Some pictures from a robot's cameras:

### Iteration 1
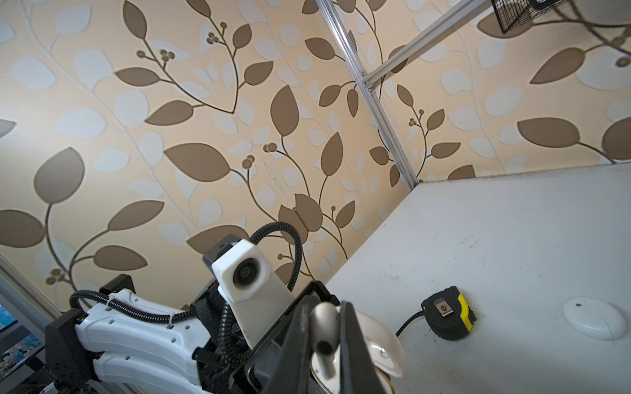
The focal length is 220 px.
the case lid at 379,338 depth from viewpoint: 5 inches
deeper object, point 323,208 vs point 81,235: Point 323,208

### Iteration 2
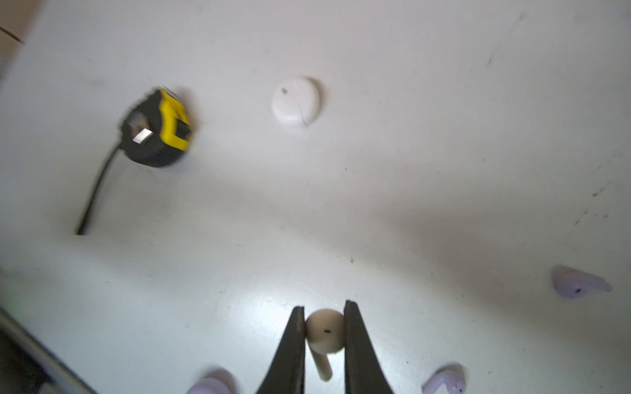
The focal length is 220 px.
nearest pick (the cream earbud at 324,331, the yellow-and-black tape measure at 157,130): The cream earbud

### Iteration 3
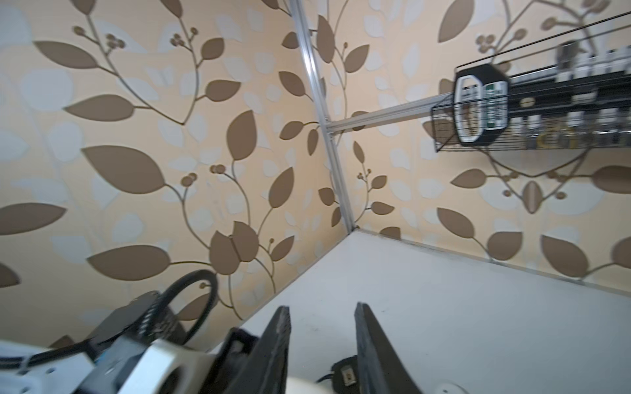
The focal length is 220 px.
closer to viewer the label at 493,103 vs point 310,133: The label at 493,103
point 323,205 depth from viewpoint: 36 inches
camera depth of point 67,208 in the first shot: 19 inches

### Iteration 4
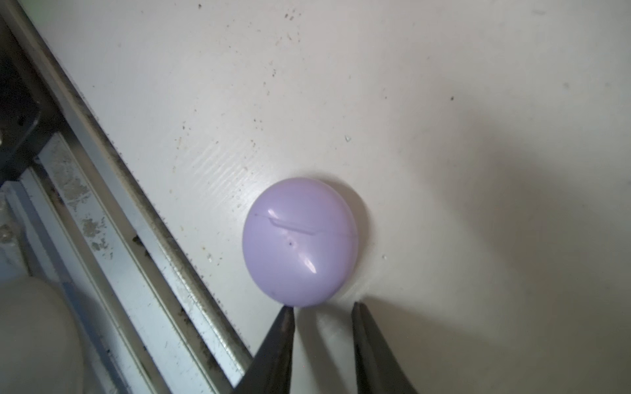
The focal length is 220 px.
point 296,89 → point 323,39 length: 1 inch
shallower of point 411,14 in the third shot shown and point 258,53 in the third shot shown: Point 411,14 in the third shot shown
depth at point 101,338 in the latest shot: 5 inches
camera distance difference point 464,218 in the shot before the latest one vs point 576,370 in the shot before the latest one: 11 inches
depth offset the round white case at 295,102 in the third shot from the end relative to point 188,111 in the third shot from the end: -2 inches
